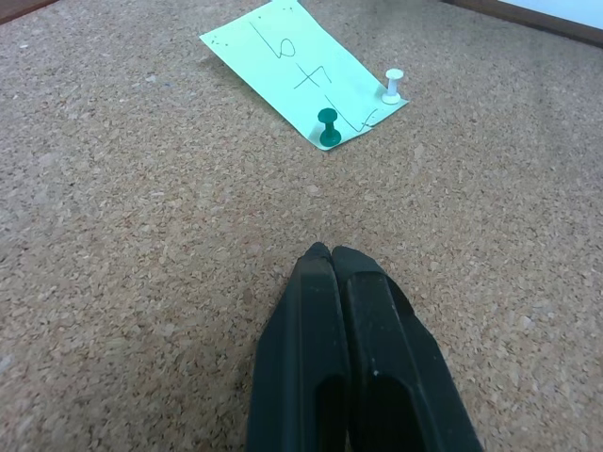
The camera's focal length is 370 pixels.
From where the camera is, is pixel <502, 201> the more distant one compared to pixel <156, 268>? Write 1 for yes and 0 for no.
1

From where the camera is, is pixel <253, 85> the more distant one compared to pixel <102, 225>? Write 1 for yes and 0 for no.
1

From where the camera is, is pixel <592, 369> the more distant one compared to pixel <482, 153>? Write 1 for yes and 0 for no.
0

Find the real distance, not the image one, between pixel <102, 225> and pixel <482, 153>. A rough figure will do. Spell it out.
Fourteen centimetres

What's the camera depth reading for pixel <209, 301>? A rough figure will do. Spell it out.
Ten centimetres

